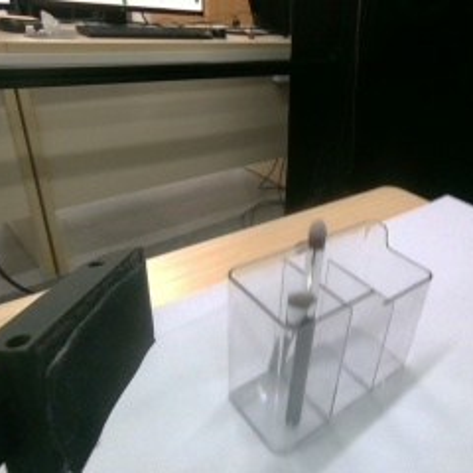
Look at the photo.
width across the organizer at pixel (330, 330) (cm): 14.6
